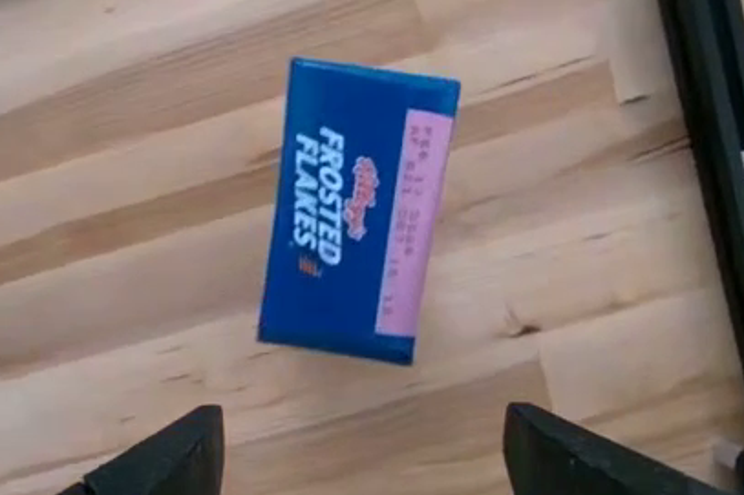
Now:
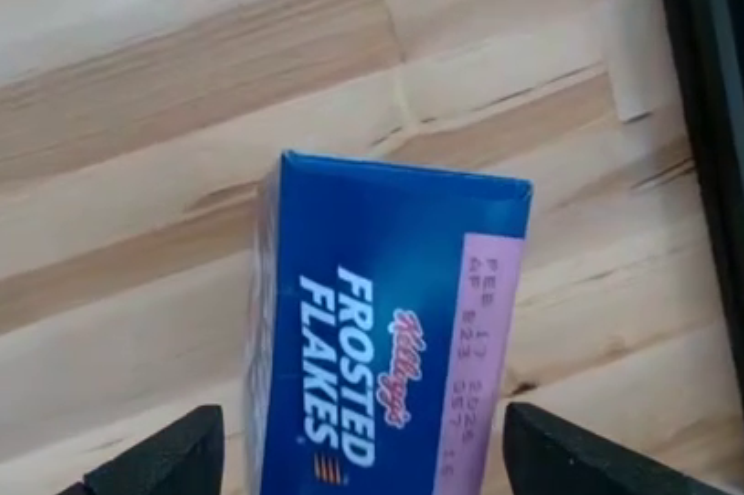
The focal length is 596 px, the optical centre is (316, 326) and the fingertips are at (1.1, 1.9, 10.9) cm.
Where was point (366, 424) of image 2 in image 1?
[335, 234]
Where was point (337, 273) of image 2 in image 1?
[320, 131]
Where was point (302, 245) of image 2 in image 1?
[300, 116]
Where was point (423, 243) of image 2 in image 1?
[379, 115]
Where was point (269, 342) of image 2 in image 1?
[277, 186]
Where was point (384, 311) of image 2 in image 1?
[351, 157]
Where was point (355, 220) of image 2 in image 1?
[336, 98]
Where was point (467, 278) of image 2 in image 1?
[408, 139]
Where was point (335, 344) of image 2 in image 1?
[316, 177]
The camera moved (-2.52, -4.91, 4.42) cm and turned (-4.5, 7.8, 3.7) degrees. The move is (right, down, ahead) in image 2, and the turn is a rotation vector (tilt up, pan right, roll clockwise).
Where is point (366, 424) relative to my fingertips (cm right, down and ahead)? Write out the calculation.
Match in image 1: (335, 234)
Lens distortion: small
Without the rotation = (335, 234) rotated by (4.5, -7.8, -3.7) degrees = (246, 186)
Shift in y = 186 - 424 = -238 px
Pixels from centre = 186 - 326 = -140 px
Depth = (focal length * move down - pixels from centre * move ahead) / shift = (596 * (-4.91) - (-140) * 4.42) / (-238) = (-2926.36 - (-618.8)) / (-238) = -2307.56 / (-238) = 9.7 cm
Right of the camera = (x - centre x) * depth / focal length = (366 - 316) * 9.7 / 596 = 0.8 cm
Down from the camera = (y - centre y) * depth / focal length = (424 - 326) * 9.7 / 596 = 1.6 cm
From the fingertips = (right, down, depth) - fingertips = (0.8, 1.6, 9.7) - (1.1, 1.9, 10.9) = (-0.3, -0.3, -1.2) cm
Between the fingers? yes
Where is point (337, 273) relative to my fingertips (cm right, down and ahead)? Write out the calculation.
Match in image 1: (320, 131)
Lens distortion: small
Without the rotation = (320, 131) rotated by (4.5, -7.8, -3.7) degrees = (223, 78)
Shift in y = 78 - 273 = -195 px
Pixels from centre = 78 - 326 = -248 px
Depth = (focal length * move down - pixels from centre * move ahead) / shift = (596 * (-4.91) - (-248) * 4.42) / (-195) = (-2926.36 - (-1096.16)) / (-195) = -1830.2 / (-195) = 9.4 cm
Right of the camera = (x - centre x) * depth / focal length = (337 - 316) * 9.4 / 596 = 0.3 cm
Down from the camera = (y - centre y) * depth / focal length = (273 - 326) * 9.4 / 596 = -0.8 cm
From the fingertips = (right, down, depth) - fingertips = (0.3, -0.8, 9.4) - (1.1, 1.9, 10.9) = (-0.8, -2.7, -1.5) cm
Between the fingers? no
